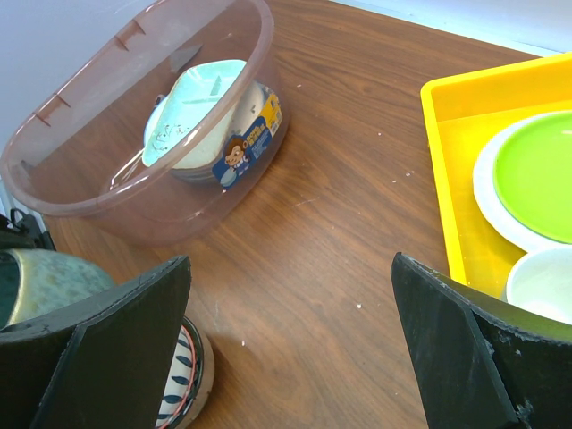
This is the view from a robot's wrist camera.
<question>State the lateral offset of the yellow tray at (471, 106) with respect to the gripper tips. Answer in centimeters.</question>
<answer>22.6 centimeters to the right.</answer>
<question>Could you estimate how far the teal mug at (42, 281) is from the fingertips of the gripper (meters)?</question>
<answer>Around 0.176 meters.</answer>
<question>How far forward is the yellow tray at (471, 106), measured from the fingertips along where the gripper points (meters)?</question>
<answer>Around 0.309 meters.</answer>
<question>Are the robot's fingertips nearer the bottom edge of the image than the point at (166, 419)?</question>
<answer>No.</answer>
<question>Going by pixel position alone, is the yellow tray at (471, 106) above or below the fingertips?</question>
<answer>Above.</answer>
